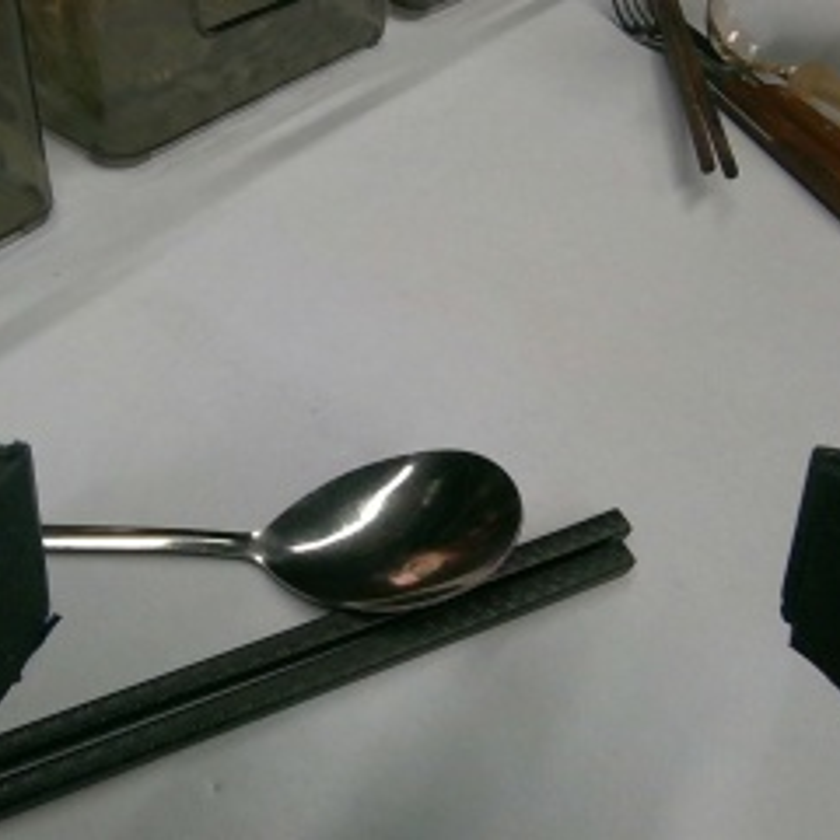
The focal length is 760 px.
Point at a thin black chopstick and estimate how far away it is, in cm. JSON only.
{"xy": [120, 729], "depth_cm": 13.0}
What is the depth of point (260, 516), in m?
0.162
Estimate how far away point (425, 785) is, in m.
0.132
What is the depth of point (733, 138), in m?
0.306
